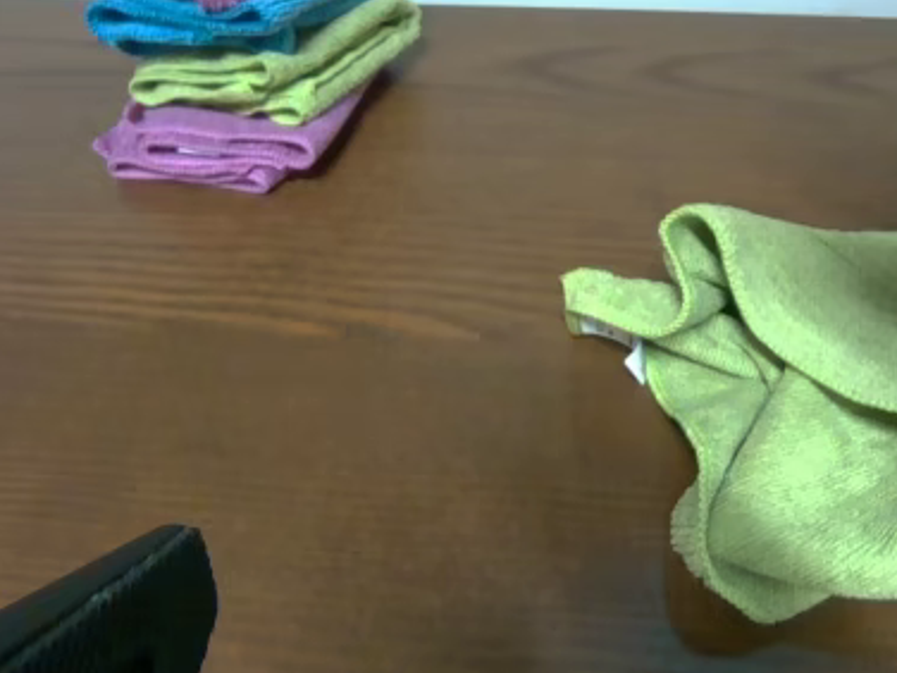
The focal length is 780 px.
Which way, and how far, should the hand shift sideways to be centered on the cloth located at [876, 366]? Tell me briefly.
Looks like 112 millimetres to the right.
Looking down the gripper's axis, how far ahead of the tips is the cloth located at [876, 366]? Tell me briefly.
Estimated 165 millimetres.
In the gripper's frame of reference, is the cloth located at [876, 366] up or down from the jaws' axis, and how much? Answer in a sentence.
The gripper should go 72 millimetres down.
